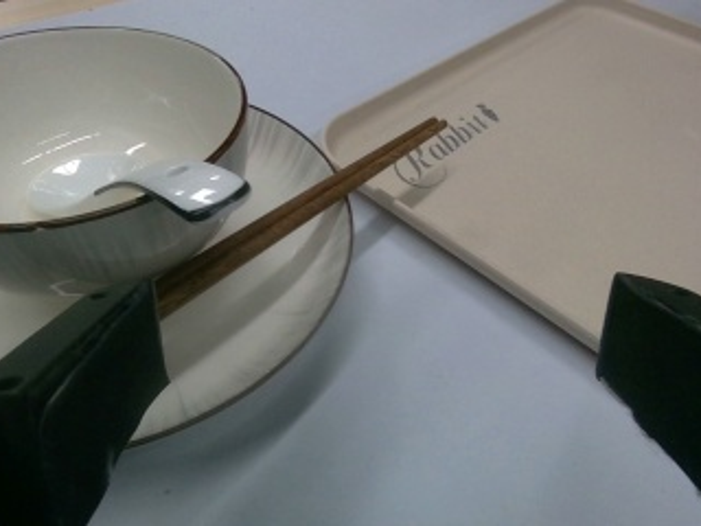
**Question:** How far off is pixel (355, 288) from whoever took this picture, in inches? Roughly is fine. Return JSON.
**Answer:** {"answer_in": 8}

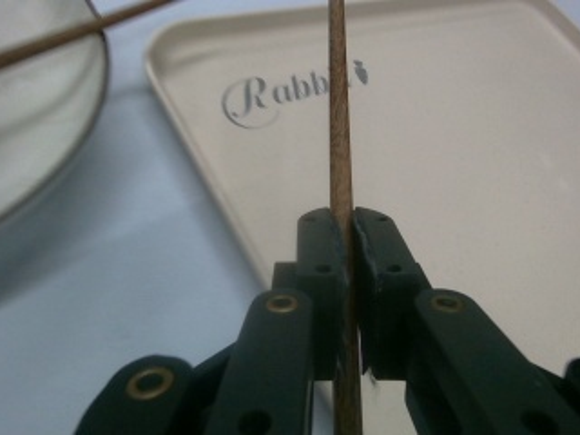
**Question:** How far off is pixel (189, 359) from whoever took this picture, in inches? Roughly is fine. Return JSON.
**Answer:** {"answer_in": 6}

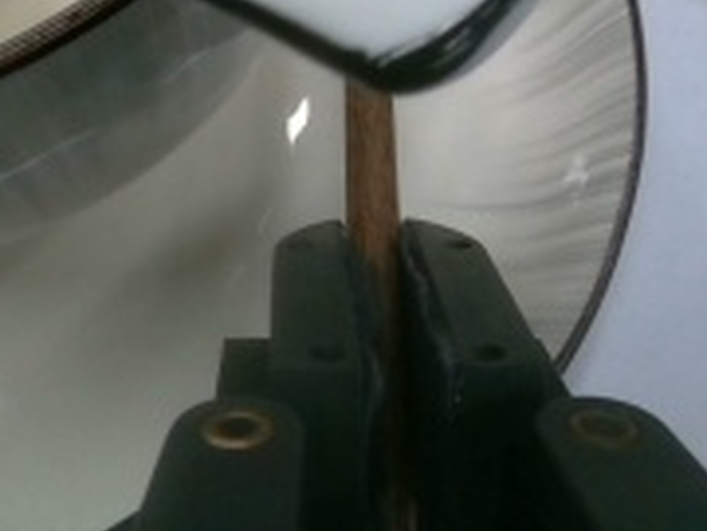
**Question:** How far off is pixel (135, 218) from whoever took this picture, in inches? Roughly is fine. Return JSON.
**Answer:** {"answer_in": 5}

